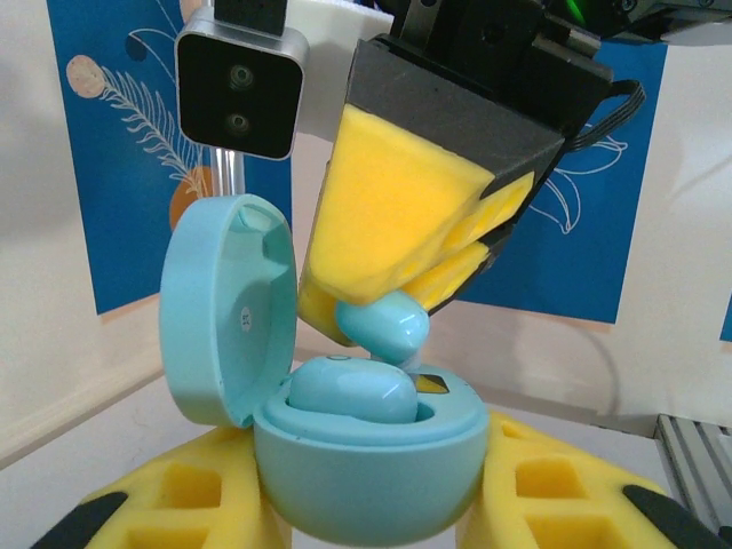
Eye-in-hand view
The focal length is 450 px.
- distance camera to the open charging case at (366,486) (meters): 0.07
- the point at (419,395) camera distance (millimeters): 83
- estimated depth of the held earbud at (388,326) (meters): 0.09
